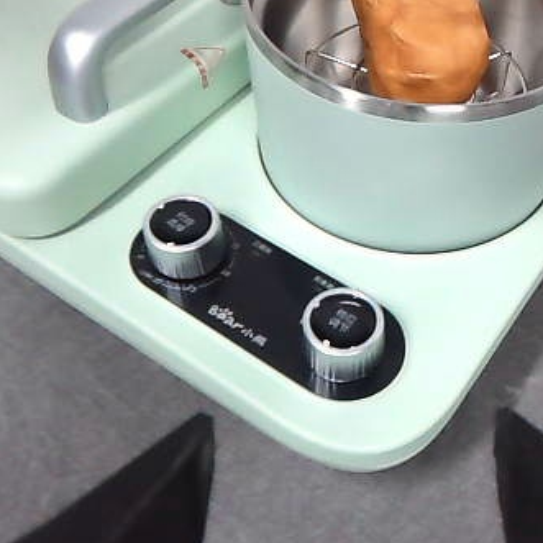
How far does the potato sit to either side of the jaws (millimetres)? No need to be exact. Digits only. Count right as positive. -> +28
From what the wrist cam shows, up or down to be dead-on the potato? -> up
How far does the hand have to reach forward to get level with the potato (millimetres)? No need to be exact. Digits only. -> 225
